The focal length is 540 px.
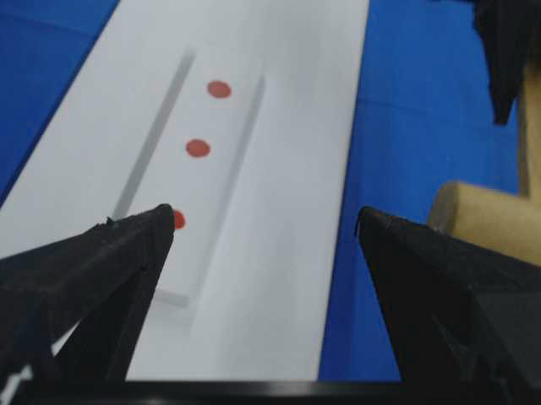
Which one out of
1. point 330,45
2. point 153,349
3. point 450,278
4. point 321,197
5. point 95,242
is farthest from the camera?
point 330,45

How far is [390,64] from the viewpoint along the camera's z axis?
47.8cm

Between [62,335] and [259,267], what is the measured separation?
9.82 inches

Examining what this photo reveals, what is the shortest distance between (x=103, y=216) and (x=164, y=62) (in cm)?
15.2

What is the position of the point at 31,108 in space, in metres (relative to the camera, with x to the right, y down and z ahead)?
(-0.168, -0.067, 0.393)

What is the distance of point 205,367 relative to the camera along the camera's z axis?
0.302 m

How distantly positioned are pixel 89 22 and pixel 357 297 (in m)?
0.314

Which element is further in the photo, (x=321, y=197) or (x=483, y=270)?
(x=321, y=197)

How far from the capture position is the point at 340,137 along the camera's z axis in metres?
0.416

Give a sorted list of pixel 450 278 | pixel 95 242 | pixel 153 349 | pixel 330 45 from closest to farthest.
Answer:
pixel 450 278 < pixel 95 242 < pixel 153 349 < pixel 330 45

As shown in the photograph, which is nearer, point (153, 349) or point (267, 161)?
point (153, 349)

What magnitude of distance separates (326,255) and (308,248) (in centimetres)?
1.3

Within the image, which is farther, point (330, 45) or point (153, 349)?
point (330, 45)

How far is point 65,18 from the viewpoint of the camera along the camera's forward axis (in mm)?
448

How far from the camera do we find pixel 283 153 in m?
0.398

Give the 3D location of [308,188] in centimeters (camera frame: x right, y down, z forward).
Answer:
(3.4, -0.8, 38.4)

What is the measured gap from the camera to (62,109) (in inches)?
15.42

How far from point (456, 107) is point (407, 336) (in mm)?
375

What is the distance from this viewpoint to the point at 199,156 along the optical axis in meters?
0.364

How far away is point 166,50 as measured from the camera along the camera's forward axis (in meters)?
0.442

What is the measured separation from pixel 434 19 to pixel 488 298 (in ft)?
1.612

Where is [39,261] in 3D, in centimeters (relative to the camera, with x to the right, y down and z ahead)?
(-4.5, 1.3, 10.9)

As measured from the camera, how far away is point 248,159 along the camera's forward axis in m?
0.390
